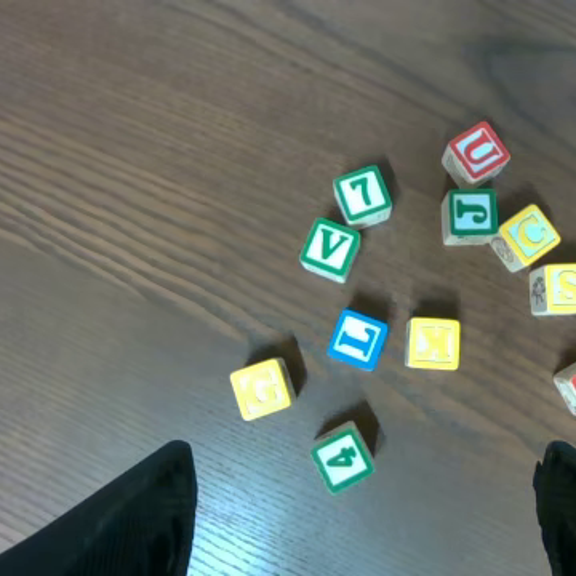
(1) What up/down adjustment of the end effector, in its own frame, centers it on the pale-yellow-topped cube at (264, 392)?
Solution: Down by 12.1 centimetres.
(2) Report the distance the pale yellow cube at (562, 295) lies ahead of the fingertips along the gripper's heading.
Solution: 21.6 centimetres.
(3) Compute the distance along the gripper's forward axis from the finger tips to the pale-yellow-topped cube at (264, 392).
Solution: 18.1 centimetres.
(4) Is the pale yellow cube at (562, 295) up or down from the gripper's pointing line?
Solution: Down.
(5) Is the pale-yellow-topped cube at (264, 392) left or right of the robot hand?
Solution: Left.
